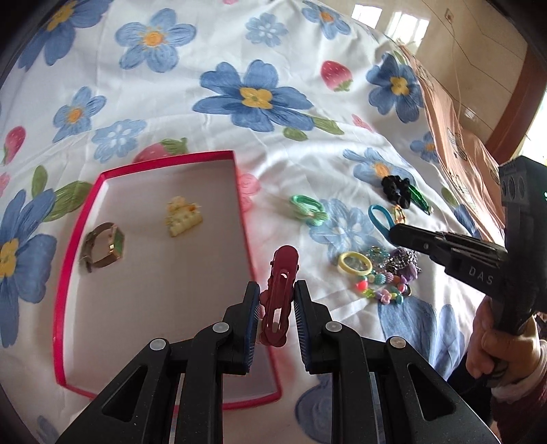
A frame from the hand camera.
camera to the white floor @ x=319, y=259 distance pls 22.7 centimetres
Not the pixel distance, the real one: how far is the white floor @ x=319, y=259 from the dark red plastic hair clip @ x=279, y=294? 12.0 centimetres
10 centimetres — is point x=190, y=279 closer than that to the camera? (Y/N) N
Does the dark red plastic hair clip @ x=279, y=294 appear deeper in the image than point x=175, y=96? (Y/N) N
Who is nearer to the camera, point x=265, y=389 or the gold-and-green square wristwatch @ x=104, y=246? point x=265, y=389
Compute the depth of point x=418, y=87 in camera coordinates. 49.0 centimetres
